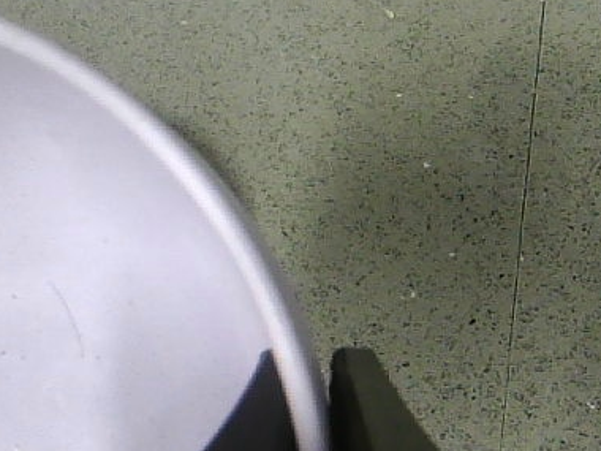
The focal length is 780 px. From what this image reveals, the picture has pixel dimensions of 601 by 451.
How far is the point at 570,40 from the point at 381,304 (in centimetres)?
19.7

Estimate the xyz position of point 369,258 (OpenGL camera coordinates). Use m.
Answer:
(0.036, -0.017, -0.408)

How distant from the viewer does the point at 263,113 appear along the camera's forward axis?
458 mm

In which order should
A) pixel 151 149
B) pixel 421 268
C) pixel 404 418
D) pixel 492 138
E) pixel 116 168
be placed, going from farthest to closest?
pixel 492 138 > pixel 421 268 > pixel 116 168 > pixel 151 149 > pixel 404 418

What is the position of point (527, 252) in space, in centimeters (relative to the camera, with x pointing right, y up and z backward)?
(11.6, -1.3, -39.8)

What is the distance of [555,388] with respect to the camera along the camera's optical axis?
1.202ft

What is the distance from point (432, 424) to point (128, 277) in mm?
250

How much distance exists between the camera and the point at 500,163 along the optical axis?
0.423 m

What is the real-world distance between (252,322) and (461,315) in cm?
27.0

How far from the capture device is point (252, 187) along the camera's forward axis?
0.436m

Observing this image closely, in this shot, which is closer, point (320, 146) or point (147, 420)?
point (147, 420)

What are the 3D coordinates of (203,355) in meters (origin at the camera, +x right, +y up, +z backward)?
(-0.017, -0.023, -0.143)

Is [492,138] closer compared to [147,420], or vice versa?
[147,420]

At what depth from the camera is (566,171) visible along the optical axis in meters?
0.415

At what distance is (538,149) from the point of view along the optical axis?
0.424 m

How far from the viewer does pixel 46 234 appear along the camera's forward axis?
0.506ft

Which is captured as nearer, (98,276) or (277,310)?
(277,310)

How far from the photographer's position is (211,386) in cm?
14.3

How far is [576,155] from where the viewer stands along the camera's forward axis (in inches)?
16.49

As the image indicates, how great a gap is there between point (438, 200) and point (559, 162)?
68 millimetres

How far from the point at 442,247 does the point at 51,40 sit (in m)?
0.279

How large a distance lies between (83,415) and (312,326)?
9.65 inches

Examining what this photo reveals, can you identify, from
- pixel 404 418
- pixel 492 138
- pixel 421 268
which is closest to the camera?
pixel 404 418
